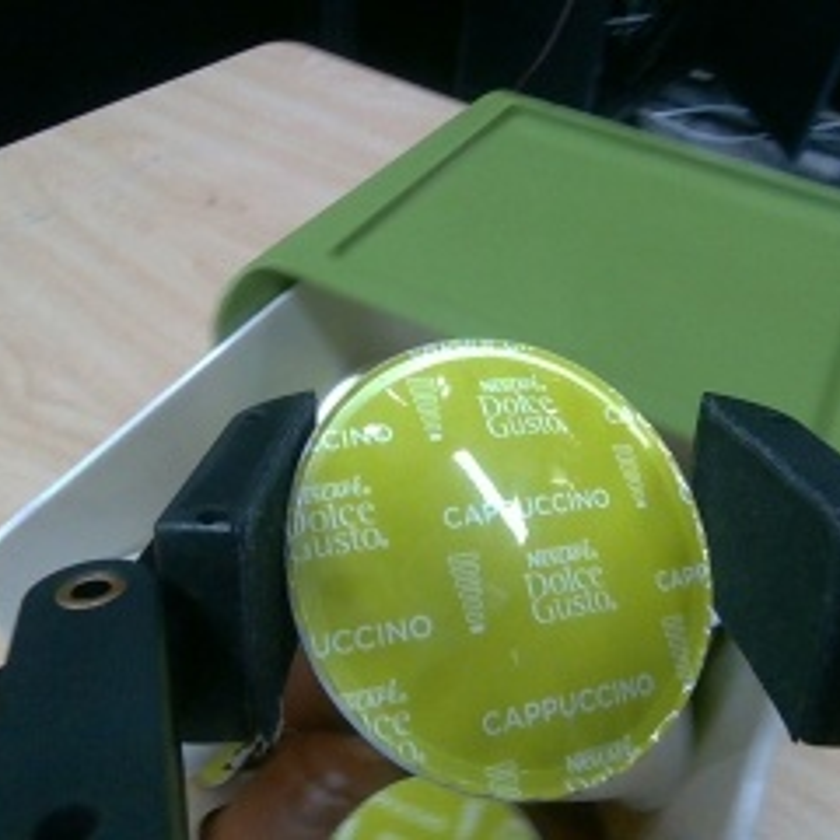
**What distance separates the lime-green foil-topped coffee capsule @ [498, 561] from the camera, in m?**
Approximately 0.078 meters.

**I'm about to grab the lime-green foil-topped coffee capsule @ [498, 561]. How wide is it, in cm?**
Approximately 4.5 centimeters.

